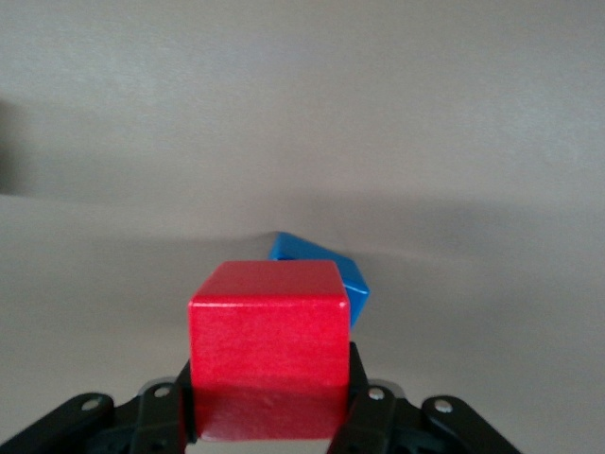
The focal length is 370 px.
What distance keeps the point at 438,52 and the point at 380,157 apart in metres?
0.063

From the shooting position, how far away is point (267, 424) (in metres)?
0.119

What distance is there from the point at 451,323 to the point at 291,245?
4.61 inches

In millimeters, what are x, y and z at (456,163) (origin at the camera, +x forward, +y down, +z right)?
(211, -38, 87)

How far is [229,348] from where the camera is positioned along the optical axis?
11.5cm

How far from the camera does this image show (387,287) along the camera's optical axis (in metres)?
0.226

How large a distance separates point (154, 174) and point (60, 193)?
5.6cm

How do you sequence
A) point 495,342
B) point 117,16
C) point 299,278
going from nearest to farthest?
point 299,278
point 117,16
point 495,342

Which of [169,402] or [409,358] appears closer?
[169,402]

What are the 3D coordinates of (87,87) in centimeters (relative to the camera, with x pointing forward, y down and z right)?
(19.6, -7.6, -11.8)

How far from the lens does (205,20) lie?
191 mm

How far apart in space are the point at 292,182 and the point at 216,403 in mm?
126

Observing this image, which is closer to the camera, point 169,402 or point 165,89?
point 169,402

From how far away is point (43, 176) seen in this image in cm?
20.6

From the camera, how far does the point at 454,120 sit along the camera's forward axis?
205 millimetres

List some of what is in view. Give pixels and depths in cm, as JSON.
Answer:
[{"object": "red block", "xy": [269, 331], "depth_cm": 11.5}, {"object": "blue block", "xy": [352, 277], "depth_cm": 18.9}]

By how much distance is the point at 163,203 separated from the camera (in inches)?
8.32

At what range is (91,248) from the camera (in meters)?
0.216
